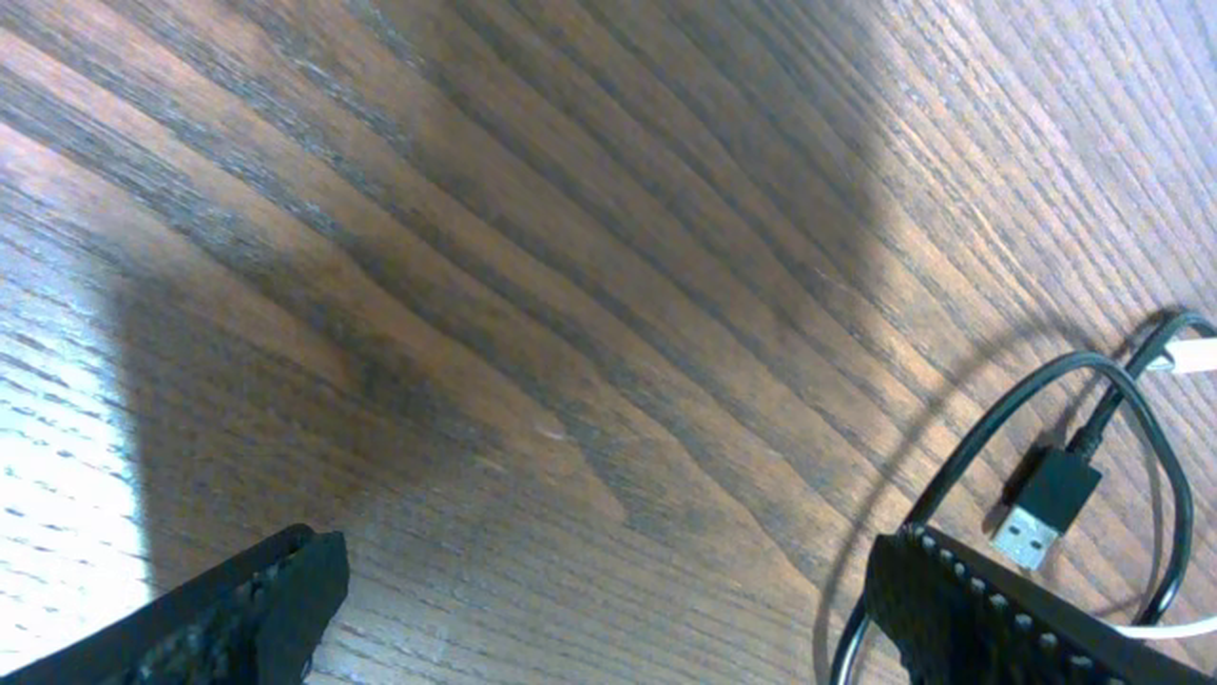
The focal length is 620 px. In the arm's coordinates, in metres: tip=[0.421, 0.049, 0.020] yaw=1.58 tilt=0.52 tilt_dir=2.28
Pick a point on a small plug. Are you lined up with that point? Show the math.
Small plug: at (1058, 486)
Where the gripper would land: (550, 496)
Gap right in the picture: about 0.148 m
Gap up in the picture: about -0.016 m
Picture right, in the arm's axes = (cos(yaw), sin(yaw)) = (cos(1.58), sin(1.58)) = (-0.009, 1.000)
Picture up, in the arm's axes = (-sin(yaw), cos(yaw)) = (-1.000, -0.009)
Move = gap right * picture right + gap up * picture up = 0.148 * (-0.009, 1.000) + (-0.016) * (-1.000, -0.009) = (0.015, 0.148) m
Target = tip + move = (0.421, 0.049) + (0.015, 0.148) = (0.436, 0.197) m
Distance to move = sqrt(0.015^2 + 0.148^2) = 0.149 m
Lined up (within 0.02 m)? 0.149 >= 0.02, so no
